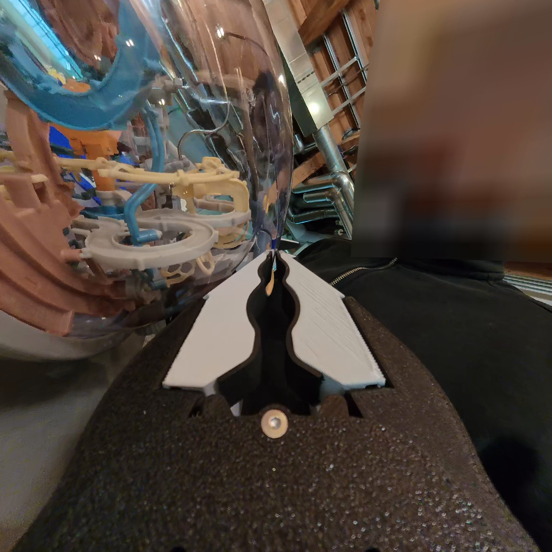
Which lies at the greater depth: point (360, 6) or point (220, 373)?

point (360, 6)

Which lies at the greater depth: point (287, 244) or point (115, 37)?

point (287, 244)

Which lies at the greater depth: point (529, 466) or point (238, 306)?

point (529, 466)

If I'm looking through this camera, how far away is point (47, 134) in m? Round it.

0.07

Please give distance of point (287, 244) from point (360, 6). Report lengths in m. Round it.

2.85

